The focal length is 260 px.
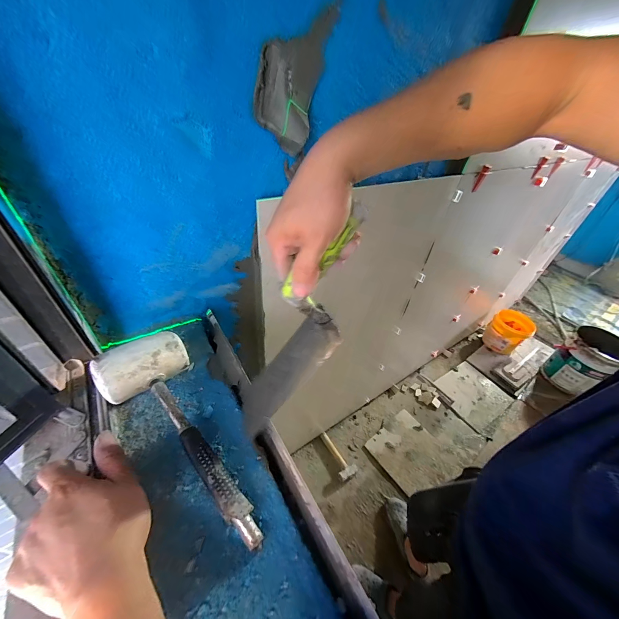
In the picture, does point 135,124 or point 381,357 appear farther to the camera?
point 381,357

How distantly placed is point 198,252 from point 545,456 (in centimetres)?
52.9

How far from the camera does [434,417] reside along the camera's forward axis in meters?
1.459

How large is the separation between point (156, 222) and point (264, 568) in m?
0.430

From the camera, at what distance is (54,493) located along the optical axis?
8.99 inches

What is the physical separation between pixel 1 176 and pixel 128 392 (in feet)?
0.869

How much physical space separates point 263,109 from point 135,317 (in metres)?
0.377

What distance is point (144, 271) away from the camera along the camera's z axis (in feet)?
1.339

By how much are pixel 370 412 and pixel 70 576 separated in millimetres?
1436

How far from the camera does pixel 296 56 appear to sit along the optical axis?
13.59 inches

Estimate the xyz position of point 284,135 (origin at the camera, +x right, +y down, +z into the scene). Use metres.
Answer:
(-0.037, -0.258, 0.387)

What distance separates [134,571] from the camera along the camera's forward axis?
0.201 meters

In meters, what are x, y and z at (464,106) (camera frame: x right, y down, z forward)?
(0.129, -0.169, 0.217)

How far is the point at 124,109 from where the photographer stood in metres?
0.292

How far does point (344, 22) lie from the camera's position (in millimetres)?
357

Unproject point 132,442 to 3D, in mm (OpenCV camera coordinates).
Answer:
(-219, 164, 323)

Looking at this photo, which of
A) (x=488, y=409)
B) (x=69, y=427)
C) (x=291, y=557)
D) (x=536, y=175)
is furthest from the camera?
(x=488, y=409)

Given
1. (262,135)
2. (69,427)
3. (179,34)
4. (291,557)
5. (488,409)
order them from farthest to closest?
(488,409)
(262,135)
(69,427)
(179,34)
(291,557)

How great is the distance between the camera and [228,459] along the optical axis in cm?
31.9

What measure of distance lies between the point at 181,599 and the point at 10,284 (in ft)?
1.240

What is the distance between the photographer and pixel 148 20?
0.264 metres

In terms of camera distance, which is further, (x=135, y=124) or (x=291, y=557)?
(x=135, y=124)
